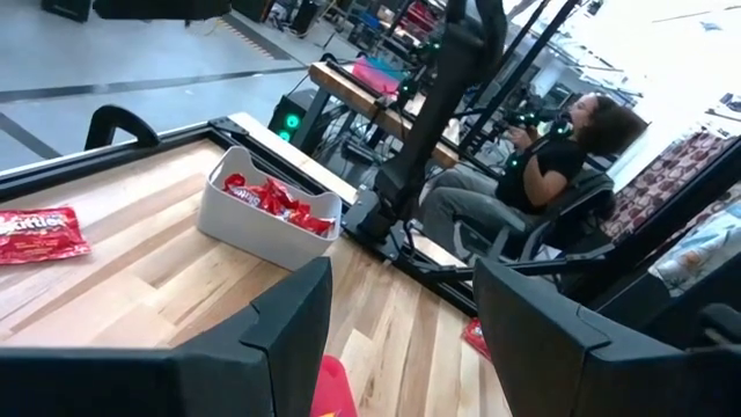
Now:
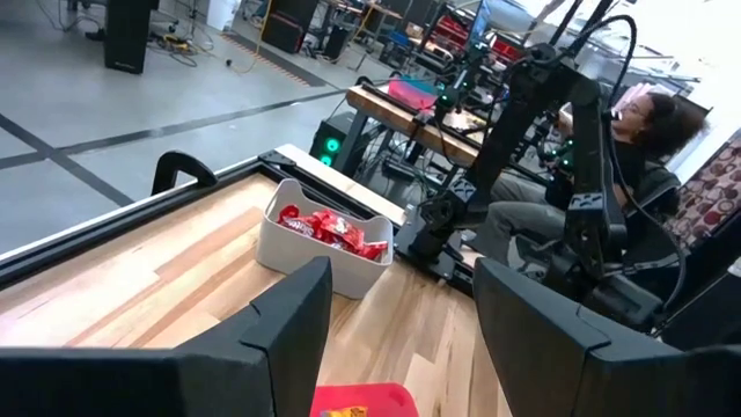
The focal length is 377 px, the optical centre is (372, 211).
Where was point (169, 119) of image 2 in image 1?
[116, 76]
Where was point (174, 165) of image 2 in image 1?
[111, 120]
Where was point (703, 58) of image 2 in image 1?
[648, 75]
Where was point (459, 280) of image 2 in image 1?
[403, 262]
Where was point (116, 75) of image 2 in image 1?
[55, 20]
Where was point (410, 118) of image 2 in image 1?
[372, 101]
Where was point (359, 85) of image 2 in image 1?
[323, 61]
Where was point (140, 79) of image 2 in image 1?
[84, 28]
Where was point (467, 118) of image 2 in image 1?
hidden
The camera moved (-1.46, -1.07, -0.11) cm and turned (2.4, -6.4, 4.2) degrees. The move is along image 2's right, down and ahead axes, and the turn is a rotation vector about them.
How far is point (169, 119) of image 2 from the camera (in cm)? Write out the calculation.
Match in image 1: (116, 76)
Lens distortion: small
Corrected for the turn = (116, 76) rotated by (-2.4, 6.4, -4.2) degrees = (168, 118)
Parallax in x = 168 - 169 = -1 px, too small to triangulate
Depth: about 252.2 cm
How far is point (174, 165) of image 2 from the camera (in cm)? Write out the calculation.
Match in image 1: (111, 120)
Lens distortion: small
Corrected for the turn = (111, 120) rotated by (-2.4, 6.4, -4.2) degrees = (166, 158)
Parallax in x = 166 - 174 = -8 px, too small to triangulate
Depth: about 60.7 cm
